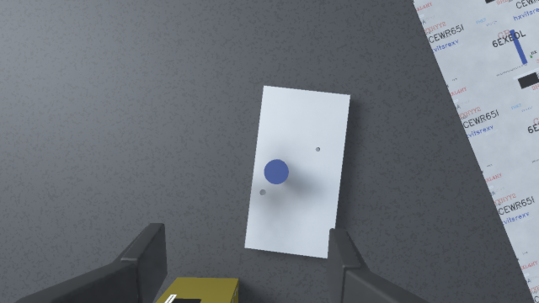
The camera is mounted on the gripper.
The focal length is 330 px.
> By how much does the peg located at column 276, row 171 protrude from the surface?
Approximately 4.0 centimetres.
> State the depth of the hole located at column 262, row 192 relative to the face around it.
Approximately 0.3 centimetres.
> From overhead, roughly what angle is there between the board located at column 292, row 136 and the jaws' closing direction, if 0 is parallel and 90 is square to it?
Approximately 85°.
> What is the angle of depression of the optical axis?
Approximately 88°.
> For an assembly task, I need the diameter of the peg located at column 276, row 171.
Approximately 2.0 centimetres.
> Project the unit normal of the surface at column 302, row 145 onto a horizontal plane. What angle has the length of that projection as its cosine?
Approximately 90°.
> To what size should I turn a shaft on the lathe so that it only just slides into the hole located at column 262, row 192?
Approximately 0.6 centimetres.
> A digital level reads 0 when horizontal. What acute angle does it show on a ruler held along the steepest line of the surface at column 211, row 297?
Approximately 90°.
